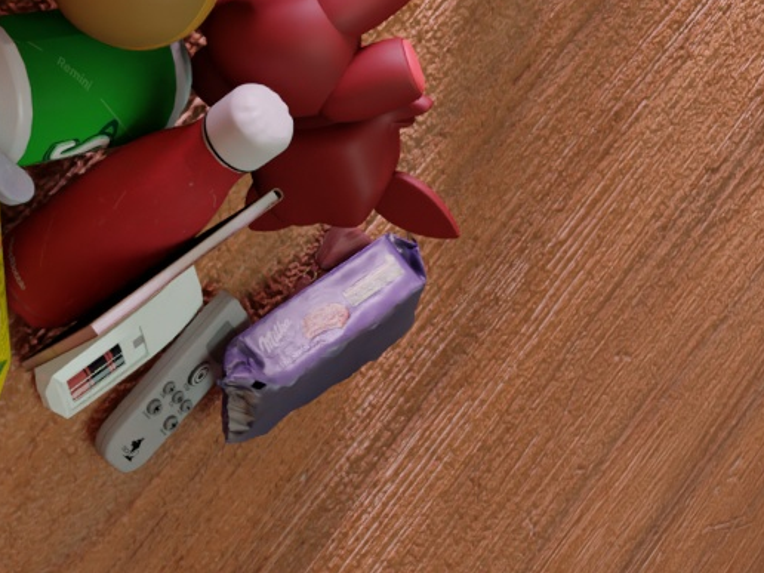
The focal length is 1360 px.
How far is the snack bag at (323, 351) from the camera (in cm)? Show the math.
Edge pixels: (223, 402), (424, 266)
True span across the line of sight ≈ 19.5 cm
Span in the image = √((424 − 223)² + (402 − 266)²) = 243 px
Distance from the camera = focal length × true span / span in the image = 1360 × 19.5 / 243 = 109.1 cm
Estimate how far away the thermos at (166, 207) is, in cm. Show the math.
Edge pixels: (10, 306), (282, 99)
True span across the line of sight ≈ 20.4 cm
Span in the image = √((282 − 10)² + (306 − 99)²) = 342 px
Distance from the camera = focal length × true span / span in the image = 1360 × 20.4 / 342 = 81.1 cm
